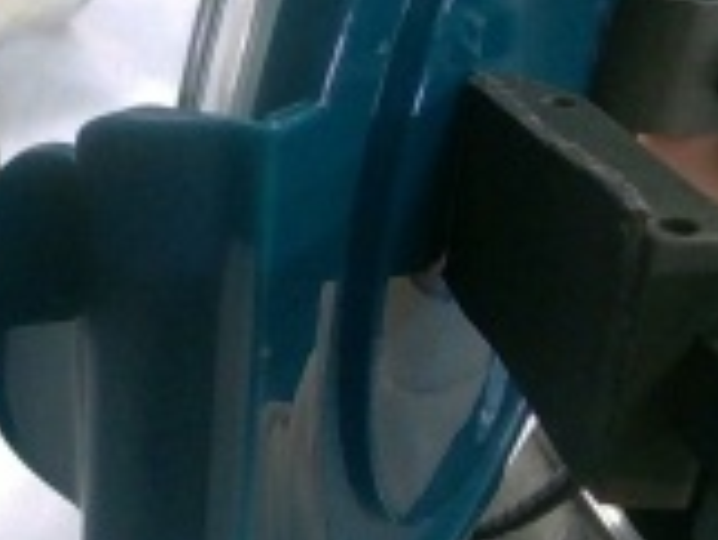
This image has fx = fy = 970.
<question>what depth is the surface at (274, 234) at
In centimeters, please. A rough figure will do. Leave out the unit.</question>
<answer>9</answer>
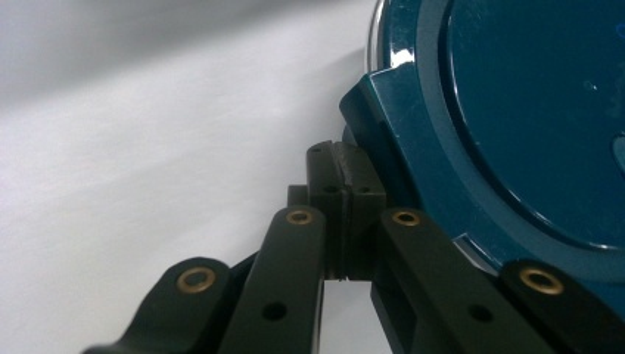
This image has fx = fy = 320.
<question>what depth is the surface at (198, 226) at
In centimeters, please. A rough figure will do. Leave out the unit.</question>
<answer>13</answer>
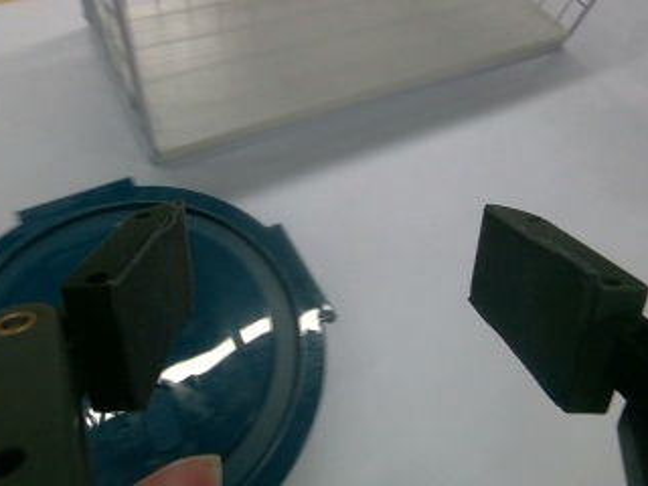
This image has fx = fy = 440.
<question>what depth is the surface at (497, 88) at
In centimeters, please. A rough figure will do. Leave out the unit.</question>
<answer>38</answer>
